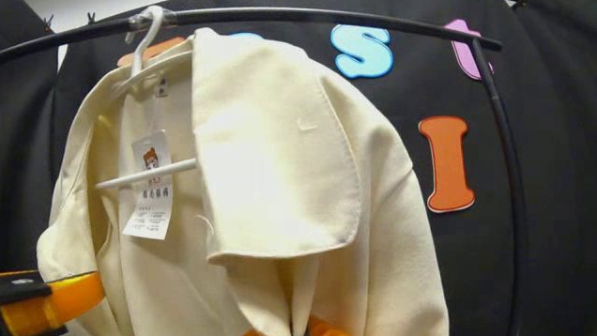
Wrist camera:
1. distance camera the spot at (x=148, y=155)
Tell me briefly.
Roughly 23.6 centimeters.
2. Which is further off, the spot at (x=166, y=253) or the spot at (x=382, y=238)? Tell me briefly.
The farther one is the spot at (x=166, y=253).
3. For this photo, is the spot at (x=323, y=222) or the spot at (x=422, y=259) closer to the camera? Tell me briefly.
The spot at (x=323, y=222) is nearer.
